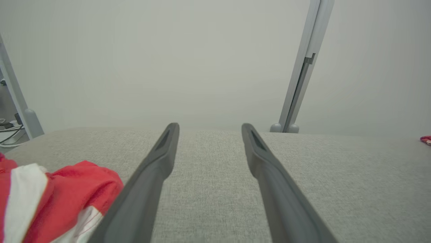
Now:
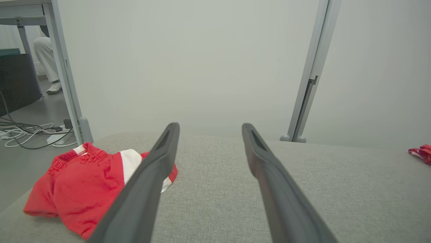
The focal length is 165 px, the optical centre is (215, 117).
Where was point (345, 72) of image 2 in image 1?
[345, 50]
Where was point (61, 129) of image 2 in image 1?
[12, 126]
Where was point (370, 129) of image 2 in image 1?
[366, 116]
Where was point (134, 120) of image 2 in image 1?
[93, 112]
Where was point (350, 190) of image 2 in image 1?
[387, 206]
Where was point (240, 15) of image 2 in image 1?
out of view
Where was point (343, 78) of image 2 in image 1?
[342, 57]
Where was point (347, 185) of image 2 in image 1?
[381, 198]
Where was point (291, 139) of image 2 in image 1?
[282, 128]
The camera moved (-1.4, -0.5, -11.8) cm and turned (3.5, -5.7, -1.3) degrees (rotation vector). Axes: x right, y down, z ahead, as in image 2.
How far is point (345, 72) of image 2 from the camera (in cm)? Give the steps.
Match in image 1: (345, 50)
Lens distortion: small
With the camera's turn undone = (345, 50) rotated by (-3.5, 5.7, 1.3) degrees = (372, 59)
Disparity in x = 372 - 345 = 27 px
Pixels from centre = 372 - 215 = 157 px
Depth = (focal length × move right - pixels from centre × move ahead) / disparity = (165 × (-1.4) - 157 × (-11.8)) / 27 = (-231 - (-1852.6)) / 27 = 1621.6 / 27 = 60.1 cm
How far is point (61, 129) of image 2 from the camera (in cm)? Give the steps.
Match in image 1: (12, 126)
Lens distortion: too large to triangulate
Depth by eye ≈ 109.3 cm
